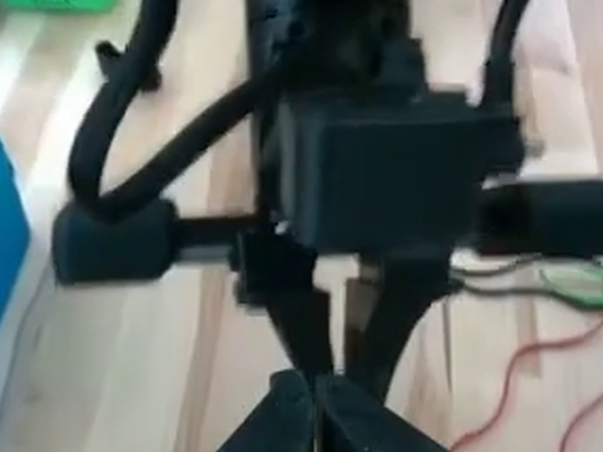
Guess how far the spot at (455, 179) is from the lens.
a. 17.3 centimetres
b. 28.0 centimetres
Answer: a. 17.3 centimetres
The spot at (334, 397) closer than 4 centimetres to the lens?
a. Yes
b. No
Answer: b. No
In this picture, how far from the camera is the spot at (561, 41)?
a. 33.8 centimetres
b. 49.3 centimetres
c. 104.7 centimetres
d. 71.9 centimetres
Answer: b. 49.3 centimetres
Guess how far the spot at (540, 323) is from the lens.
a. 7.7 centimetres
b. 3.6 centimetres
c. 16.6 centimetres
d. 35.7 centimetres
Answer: d. 35.7 centimetres
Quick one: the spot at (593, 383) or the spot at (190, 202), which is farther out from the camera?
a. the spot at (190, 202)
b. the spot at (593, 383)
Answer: a. the spot at (190, 202)
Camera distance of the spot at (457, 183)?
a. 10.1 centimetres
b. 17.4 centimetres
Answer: b. 17.4 centimetres
